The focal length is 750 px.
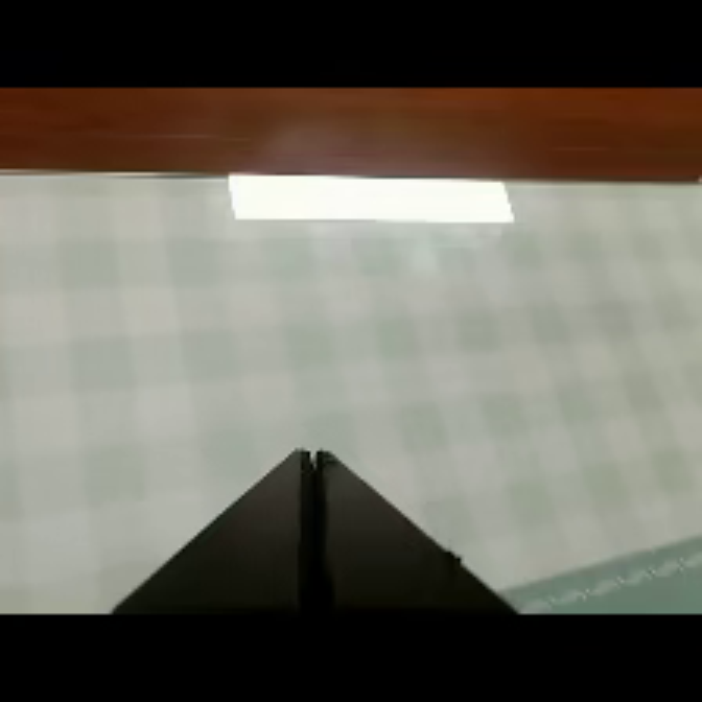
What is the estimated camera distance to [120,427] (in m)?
0.494

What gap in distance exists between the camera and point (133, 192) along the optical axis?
558 millimetres

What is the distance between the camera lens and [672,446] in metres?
0.647

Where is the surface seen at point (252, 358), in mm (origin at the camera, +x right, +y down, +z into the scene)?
(-54, -3, 543)

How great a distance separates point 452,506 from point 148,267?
0.922 ft

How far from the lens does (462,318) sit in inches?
24.49

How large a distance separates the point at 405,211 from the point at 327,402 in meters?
0.195

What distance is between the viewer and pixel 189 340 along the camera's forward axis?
531mm

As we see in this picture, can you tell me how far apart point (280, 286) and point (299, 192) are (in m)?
0.092

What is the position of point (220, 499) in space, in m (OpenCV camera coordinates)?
(-0.070, 0.090, 0.498)

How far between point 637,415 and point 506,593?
213 millimetres

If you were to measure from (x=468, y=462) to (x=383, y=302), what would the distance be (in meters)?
0.141

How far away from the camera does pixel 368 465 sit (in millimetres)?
544

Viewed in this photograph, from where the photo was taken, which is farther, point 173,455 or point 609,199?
point 609,199

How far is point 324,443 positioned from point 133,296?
0.559 ft

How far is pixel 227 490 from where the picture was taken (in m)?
0.502

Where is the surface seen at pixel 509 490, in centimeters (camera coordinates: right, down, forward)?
(13.9, 9.7, 57.5)

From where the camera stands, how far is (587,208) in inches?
28.63

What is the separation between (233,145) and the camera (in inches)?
22.74
